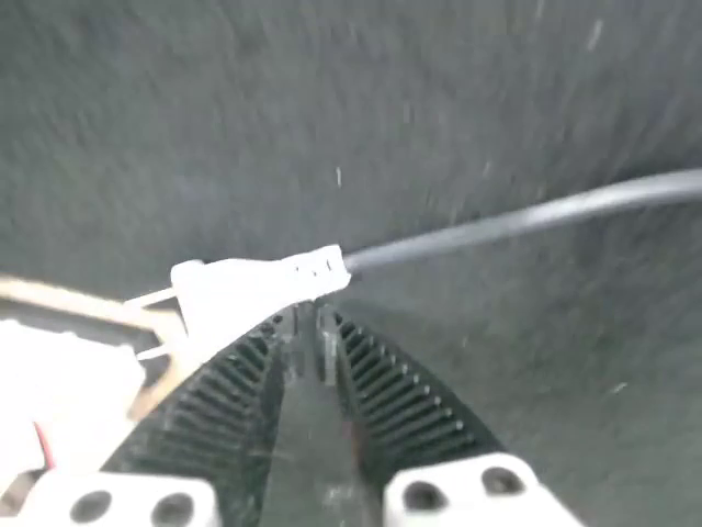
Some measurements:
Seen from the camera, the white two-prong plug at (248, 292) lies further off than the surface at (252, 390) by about 1.0 in.
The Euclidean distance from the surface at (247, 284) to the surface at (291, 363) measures 0.9 in.
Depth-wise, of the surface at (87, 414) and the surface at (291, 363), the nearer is the surface at (291, 363).
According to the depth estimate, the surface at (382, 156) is 4.2 in from the camera.
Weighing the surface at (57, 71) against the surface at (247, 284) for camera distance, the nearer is the surface at (57, 71).
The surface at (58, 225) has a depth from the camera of 4.6 in.
